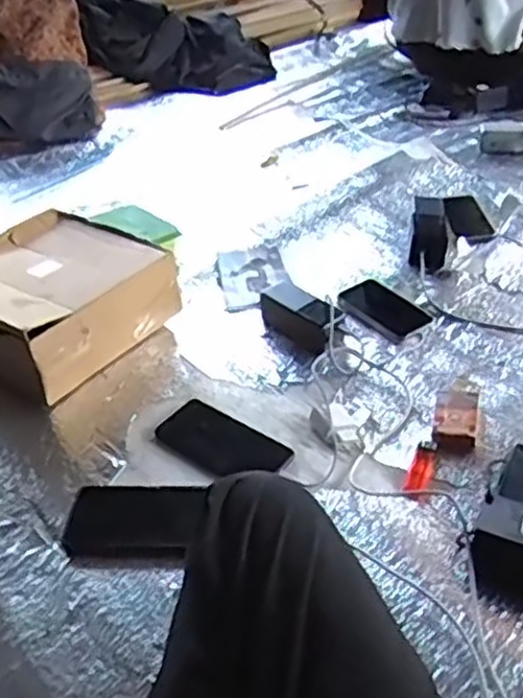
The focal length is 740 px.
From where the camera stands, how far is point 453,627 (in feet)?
2.154

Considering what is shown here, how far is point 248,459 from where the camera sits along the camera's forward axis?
829mm

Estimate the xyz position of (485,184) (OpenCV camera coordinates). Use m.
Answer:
(0.404, -0.296, 1.299)

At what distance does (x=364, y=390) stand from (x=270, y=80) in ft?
3.661

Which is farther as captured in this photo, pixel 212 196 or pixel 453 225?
pixel 212 196

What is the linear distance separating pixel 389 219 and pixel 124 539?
0.738m

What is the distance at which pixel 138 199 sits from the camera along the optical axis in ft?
4.491

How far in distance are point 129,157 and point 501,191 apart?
73.3 centimetres

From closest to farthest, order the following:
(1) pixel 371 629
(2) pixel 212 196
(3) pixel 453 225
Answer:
(1) pixel 371 629 < (3) pixel 453 225 < (2) pixel 212 196

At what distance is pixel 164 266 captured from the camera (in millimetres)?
1019

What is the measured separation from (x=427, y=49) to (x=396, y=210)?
0.637 m

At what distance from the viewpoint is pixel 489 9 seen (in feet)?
5.143

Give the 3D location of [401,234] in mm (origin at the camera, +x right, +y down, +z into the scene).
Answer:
(234, -192, 1218)

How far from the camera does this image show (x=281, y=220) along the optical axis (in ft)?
4.097

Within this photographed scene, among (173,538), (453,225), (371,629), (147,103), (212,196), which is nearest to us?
(371,629)

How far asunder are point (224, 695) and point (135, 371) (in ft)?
1.650

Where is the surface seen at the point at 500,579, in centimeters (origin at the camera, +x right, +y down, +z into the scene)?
(22.5, 21.6, 69.1)

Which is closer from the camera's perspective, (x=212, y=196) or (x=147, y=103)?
(x=212, y=196)

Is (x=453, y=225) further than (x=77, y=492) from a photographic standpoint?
Yes

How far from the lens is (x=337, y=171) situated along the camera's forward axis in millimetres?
1387

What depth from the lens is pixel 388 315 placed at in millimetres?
1045

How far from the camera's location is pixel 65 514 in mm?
792

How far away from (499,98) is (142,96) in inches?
31.76
